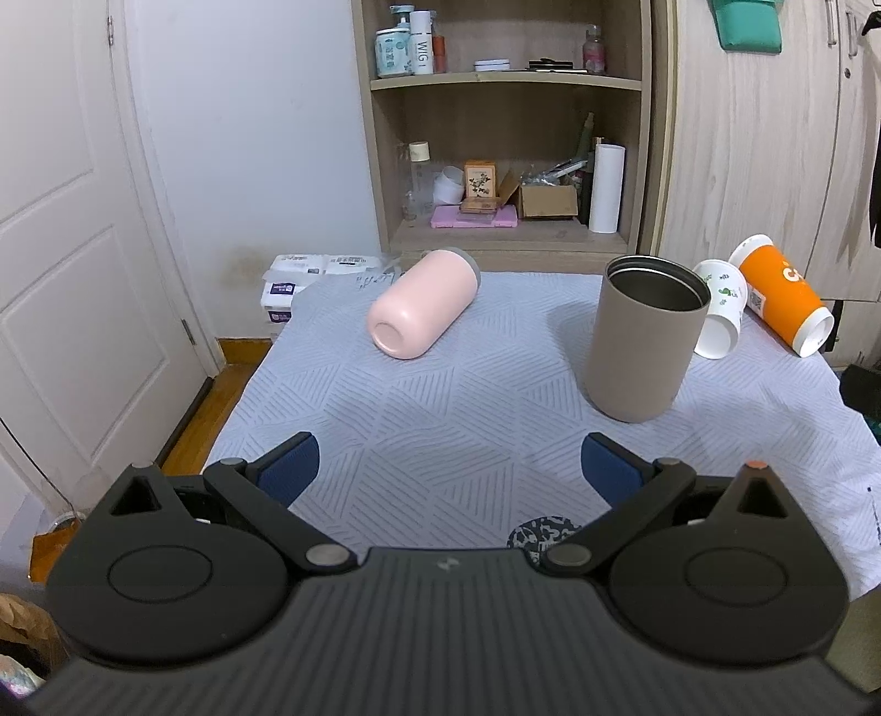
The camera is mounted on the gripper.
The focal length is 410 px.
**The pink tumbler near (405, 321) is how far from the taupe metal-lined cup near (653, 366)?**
The pink tumbler near (405, 321) lies at a distance from the taupe metal-lined cup near (653, 366) of about 182 millimetres.

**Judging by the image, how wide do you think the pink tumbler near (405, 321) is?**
The pink tumbler near (405, 321) measures 57 millimetres across.

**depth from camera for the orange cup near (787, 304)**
The picture puts the orange cup near (787, 304) at a depth of 309 millimetres.

